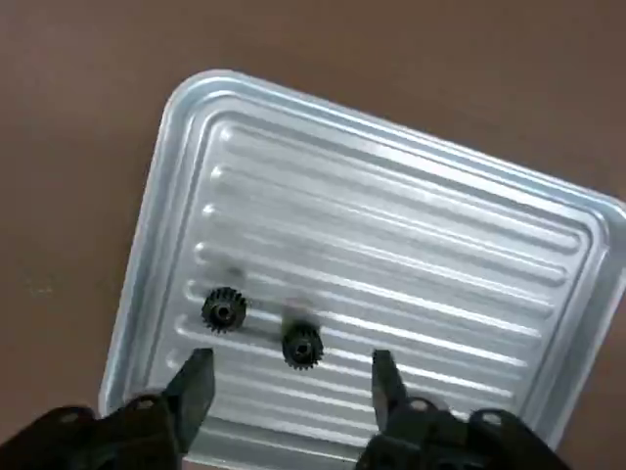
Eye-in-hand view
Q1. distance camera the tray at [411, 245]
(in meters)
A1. From the viewpoint of this photo, the tray at [411, 245] is 0.202 meters away.

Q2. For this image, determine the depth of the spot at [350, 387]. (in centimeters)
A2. The spot at [350, 387] sits 21.3 centimeters from the camera.

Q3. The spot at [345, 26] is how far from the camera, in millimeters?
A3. The distance from the camera to the spot at [345, 26] is 184 millimeters.

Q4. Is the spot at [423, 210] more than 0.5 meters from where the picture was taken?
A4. No

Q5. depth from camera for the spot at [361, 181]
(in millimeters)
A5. The spot at [361, 181] sits 194 millimeters from the camera.

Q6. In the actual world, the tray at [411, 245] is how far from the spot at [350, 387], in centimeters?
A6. The direct distance between the tray at [411, 245] and the spot at [350, 387] works out to 8.7 centimeters.

